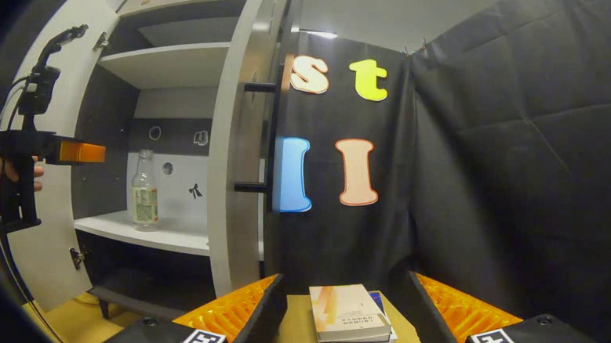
In this photo, of the bottle @ (145, 191) and the point at (433, 61), the more distant one is the point at (433, 61).
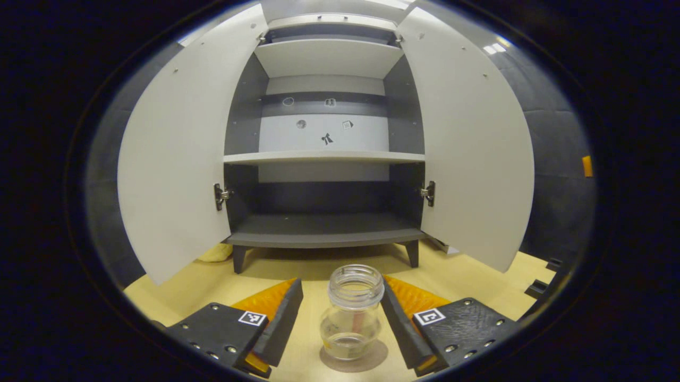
In this photo, of the point at (360, 218) and the point at (286, 271), the more distant one is the point at (360, 218).
